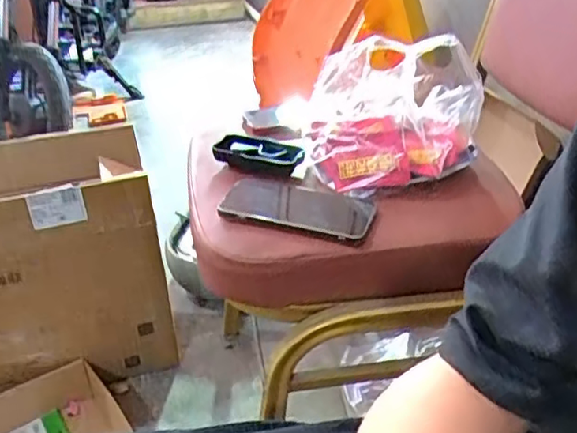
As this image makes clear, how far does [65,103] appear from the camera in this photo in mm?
1625

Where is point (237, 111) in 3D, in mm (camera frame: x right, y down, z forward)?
(-236, -481, 2843)

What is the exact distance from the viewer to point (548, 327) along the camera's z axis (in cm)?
33.5

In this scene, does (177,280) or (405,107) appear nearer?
(405,107)

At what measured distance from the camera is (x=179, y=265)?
4.134ft

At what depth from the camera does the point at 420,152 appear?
724mm

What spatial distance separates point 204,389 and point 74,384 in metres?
0.22

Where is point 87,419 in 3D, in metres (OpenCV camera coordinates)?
(-0.347, 0.349, 1.067)

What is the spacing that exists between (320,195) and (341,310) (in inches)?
5.33

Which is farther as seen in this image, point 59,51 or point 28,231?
point 59,51

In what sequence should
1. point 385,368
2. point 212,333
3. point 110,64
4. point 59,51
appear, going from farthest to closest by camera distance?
point 110,64 > point 59,51 > point 212,333 > point 385,368

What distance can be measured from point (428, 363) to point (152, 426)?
775 mm

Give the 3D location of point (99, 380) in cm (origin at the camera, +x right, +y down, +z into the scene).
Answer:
(-32.9, 28.5, 107.5)

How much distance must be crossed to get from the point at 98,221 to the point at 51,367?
11.64 inches

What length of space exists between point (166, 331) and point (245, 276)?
1.807 ft

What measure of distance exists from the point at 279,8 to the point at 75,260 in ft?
2.80

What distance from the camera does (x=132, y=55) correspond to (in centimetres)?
199.4

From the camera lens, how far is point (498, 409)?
36.4 cm

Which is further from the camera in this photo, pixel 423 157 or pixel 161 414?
pixel 161 414

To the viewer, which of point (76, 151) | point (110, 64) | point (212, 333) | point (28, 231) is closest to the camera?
point (28, 231)

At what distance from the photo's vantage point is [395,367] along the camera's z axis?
702 mm

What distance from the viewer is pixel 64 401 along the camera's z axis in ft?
3.47

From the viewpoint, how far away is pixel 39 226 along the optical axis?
886mm
